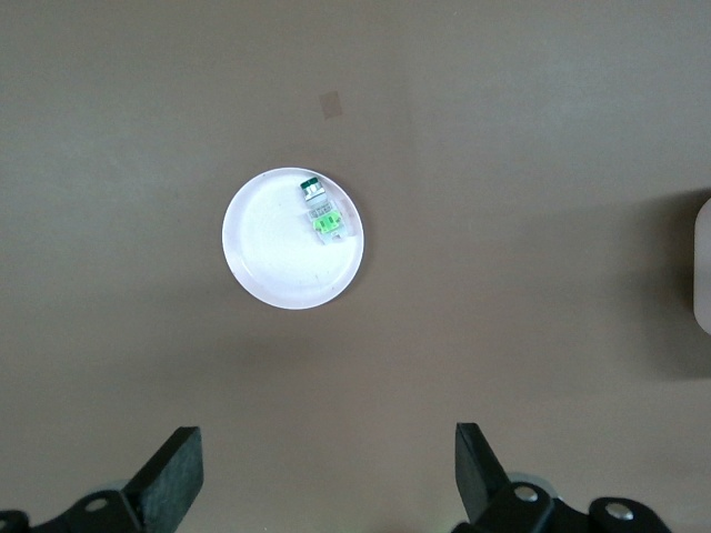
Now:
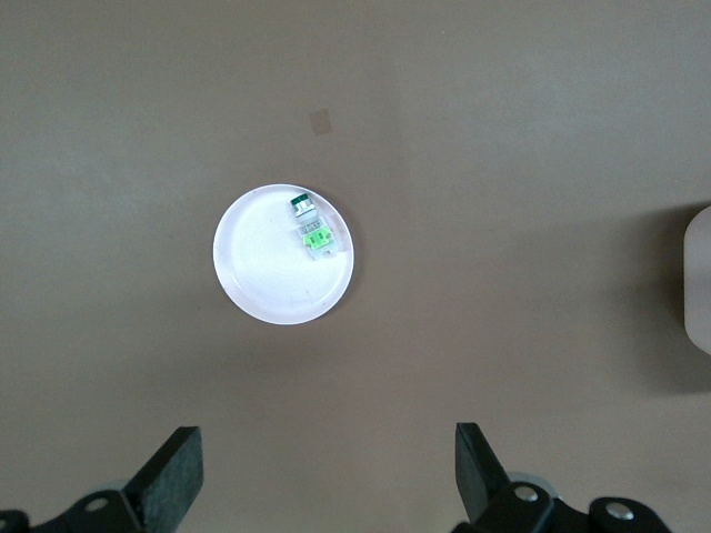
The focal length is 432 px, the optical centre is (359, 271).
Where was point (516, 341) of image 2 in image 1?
[524, 326]
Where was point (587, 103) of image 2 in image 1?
[600, 86]
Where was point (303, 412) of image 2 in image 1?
[312, 397]
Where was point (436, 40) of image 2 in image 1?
[448, 21]
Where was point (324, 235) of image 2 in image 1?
[335, 219]
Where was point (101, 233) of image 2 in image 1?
[109, 217]
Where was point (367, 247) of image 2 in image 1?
[376, 231]
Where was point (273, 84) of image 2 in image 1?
[283, 66]
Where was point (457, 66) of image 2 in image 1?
[469, 47]
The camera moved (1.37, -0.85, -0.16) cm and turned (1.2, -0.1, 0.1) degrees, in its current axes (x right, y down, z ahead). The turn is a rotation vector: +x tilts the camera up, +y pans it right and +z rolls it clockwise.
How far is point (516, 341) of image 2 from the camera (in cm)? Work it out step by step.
In image 1: (524, 326)
Lens distortion: small
Corrected for the turn = (524, 326) rotated by (-1.2, 0.1, -0.1) degrees = (525, 335)
Disparity in x = 525 - 516 = 9 px, too small to triangulate
Depth: about 58.2 cm
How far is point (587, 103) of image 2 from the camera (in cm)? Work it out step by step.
In image 1: (600, 86)
Lens distortion: small
Corrected for the turn = (600, 86) rotated by (-1.2, 0.1, -0.1) degrees = (599, 96)
Disparity in x = 599 - 587 = 12 px
Pixels from centre = 599 - 359 = 240 px
Depth = (focal length * move right - pixels from centre * move ahead) / disparity = (432 * 1.37 - 240 * (-0.16)) / 12 = (591.84 - (-38.4)) / 12 = 630.24 / 12 = 52.5 cm
